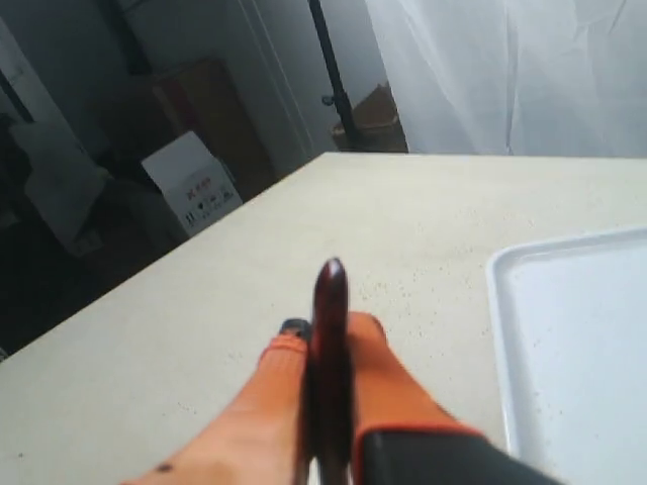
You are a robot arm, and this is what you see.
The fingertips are 18 cm off the work surface.
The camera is 26 cm above the work surface.
